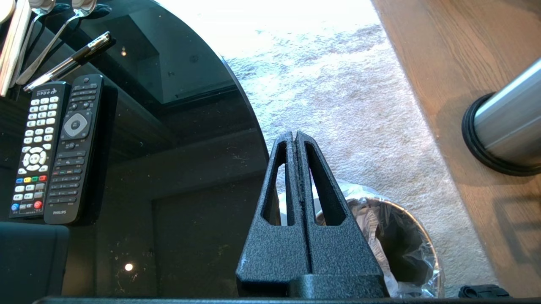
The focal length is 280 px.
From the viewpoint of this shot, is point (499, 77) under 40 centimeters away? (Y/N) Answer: N.
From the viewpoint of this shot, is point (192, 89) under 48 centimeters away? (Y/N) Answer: Y.
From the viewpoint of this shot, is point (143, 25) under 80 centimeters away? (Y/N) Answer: Y.
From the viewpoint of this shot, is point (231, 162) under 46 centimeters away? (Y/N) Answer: Y.
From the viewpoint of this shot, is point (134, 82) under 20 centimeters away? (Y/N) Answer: N.
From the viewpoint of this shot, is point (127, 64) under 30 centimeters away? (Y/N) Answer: N.
